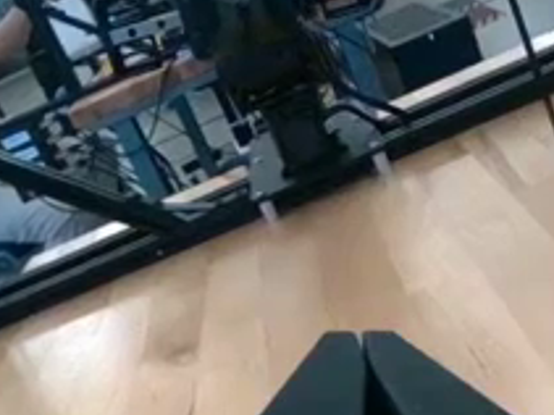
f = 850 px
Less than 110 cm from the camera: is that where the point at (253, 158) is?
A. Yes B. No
A
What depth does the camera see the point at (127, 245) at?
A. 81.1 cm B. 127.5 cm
A
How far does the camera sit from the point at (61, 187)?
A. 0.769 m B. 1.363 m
A
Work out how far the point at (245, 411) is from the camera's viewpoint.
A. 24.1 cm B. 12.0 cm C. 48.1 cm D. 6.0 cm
C
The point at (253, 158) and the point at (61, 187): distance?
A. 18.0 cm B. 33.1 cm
A
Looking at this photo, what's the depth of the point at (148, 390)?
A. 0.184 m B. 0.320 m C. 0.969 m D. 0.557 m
D
